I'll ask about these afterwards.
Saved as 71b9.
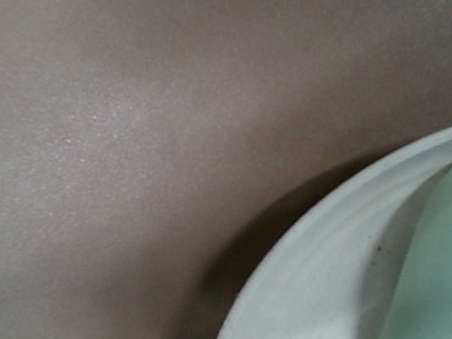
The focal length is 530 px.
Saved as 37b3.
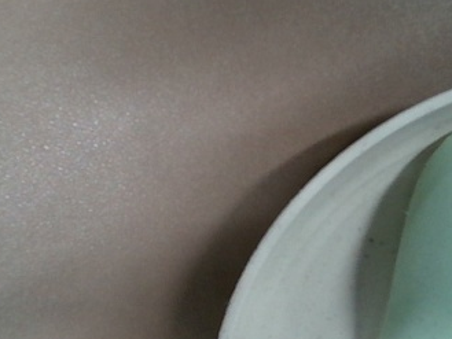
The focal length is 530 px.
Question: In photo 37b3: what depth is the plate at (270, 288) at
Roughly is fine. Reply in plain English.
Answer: About 15 cm from the camera.

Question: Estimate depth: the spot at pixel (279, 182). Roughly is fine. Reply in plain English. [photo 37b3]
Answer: Around 15 cm.

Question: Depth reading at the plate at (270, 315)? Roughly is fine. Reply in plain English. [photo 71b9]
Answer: Maybe 16 cm.

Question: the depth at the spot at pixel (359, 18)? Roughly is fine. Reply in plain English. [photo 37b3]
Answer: Maybe 15 cm.

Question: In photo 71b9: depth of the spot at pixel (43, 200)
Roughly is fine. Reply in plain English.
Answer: 16 cm, roughly.

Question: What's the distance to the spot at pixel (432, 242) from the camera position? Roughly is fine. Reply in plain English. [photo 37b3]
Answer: Around 14 cm.

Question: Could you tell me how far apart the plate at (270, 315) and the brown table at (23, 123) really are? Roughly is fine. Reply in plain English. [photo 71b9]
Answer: Somewhere around 9 cm.

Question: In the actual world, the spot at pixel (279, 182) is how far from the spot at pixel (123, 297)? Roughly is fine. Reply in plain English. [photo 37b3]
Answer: Around 6 cm.

